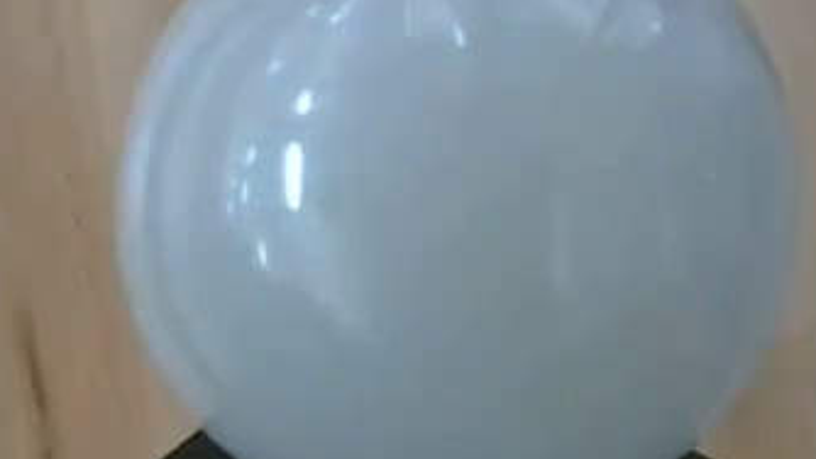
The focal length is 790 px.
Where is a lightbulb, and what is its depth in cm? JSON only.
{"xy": [460, 186], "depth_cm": 5.7}
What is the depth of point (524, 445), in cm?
5.9
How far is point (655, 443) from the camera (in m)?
0.06
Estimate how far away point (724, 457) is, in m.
0.21
